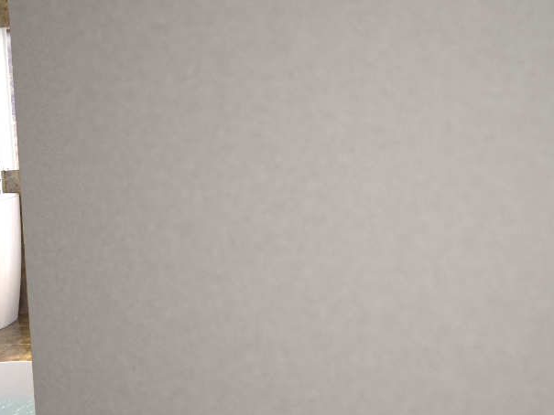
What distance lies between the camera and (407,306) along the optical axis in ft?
4.87

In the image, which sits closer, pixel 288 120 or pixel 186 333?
pixel 288 120

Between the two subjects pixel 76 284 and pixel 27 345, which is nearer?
pixel 76 284

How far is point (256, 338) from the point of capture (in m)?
1.57

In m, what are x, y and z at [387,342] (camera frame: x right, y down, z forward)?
(0.19, 0.22, 1.51)

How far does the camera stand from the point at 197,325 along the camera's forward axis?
5.25 ft

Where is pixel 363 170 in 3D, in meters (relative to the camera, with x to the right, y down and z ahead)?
(0.15, -0.07, 1.45)

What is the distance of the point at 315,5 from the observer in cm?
141

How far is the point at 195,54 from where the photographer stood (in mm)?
1491

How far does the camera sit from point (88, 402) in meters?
1.69

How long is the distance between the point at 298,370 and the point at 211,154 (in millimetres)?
413

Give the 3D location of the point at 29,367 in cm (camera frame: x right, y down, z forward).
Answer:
(-134, 83, 469)

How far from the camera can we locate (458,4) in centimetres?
135

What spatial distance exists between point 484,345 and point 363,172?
1.14 feet

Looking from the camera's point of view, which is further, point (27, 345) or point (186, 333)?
point (27, 345)

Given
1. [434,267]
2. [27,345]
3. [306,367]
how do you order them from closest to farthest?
[434,267] < [306,367] < [27,345]

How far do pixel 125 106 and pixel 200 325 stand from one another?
17.0 inches

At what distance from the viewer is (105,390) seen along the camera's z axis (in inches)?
66.1

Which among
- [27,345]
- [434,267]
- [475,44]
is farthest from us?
[27,345]

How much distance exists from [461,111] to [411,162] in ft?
0.41

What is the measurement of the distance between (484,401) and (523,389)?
0.22 ft

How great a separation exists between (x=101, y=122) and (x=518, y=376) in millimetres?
871

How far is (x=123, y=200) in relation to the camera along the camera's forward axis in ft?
5.22
